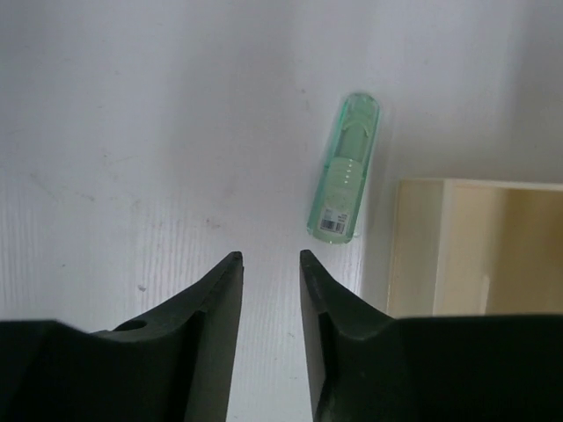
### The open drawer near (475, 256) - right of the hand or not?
yes

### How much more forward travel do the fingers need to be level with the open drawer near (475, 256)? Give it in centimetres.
3.1

